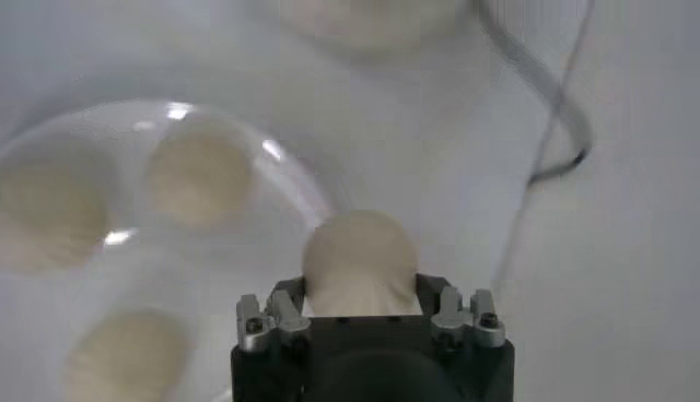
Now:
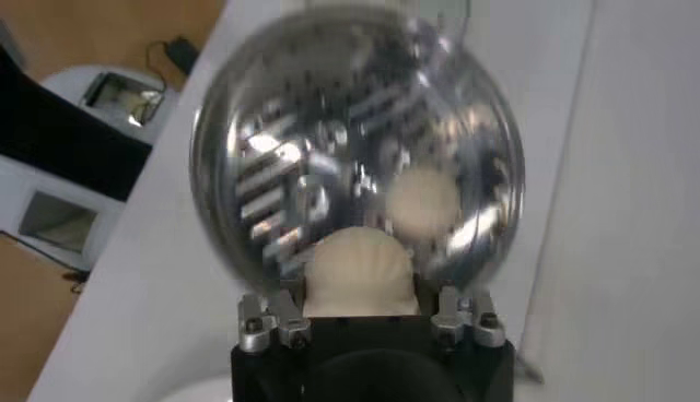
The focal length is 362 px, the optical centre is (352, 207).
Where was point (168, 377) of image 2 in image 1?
[79, 107]
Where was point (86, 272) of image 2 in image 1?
out of view
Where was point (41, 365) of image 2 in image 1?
out of view
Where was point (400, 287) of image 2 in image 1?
moved
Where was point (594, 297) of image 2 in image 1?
[613, 120]
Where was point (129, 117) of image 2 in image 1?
out of view
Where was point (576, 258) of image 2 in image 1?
[603, 74]
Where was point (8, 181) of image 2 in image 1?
out of view
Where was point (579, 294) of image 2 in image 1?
[599, 113]
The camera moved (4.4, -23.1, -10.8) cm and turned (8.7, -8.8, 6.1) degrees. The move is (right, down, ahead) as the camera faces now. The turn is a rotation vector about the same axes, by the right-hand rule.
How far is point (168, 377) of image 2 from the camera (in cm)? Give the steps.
Same point in image 1: (79, 107)
Lens distortion: small
Without the rotation = (79, 107) rotated by (-8.7, 8.8, -6.1) degrees = (157, 194)
Parallax in y = 194 - 377 = -183 px
Pixels from centre = 194 - 207 = -13 px
Depth = (focal length * move down - pixels from centre * move ahead) / parallax = (362 * (-23.1) - (-13) * (-10.8)) / (-183) = (-8362.2 - 140.4) / (-183) = -8502.6 / (-183) = 46.5 cm
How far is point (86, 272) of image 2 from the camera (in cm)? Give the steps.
Same point in image 1: out of view, so can't triangulate
Depth by eye: about 94.8 cm
